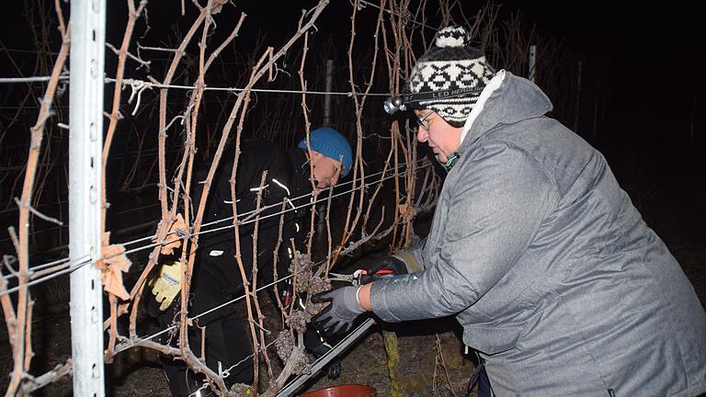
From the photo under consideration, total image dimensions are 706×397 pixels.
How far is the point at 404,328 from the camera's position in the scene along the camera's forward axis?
13.9 ft

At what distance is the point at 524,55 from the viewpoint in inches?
174

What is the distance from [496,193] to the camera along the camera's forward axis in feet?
4.75

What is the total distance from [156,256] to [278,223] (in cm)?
131

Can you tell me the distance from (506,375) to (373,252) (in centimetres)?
370

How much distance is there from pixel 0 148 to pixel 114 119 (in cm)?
429

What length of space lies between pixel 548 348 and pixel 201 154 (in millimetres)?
4743

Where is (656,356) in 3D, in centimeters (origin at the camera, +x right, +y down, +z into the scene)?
(83, 43, 160)

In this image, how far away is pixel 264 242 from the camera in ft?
8.78

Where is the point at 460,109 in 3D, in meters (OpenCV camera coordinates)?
(0.31, -0.25, 1.68)

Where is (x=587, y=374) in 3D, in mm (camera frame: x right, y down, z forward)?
(642, 481, 1607)

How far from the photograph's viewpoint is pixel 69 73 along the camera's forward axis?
3.71 ft

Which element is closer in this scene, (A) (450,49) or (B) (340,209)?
(A) (450,49)

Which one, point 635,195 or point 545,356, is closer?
point 545,356

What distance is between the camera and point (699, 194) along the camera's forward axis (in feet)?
30.4

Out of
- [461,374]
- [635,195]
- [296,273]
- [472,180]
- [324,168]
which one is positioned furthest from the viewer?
[635,195]

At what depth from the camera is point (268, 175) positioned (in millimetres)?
2529

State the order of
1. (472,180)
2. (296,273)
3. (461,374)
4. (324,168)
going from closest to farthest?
(472,180)
(296,273)
(324,168)
(461,374)

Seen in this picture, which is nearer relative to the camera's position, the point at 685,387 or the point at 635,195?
the point at 685,387

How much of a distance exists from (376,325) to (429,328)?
0.60 m

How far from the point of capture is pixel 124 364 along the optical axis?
11.9ft

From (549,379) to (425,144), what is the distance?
81.2 inches

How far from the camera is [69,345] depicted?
12.7ft
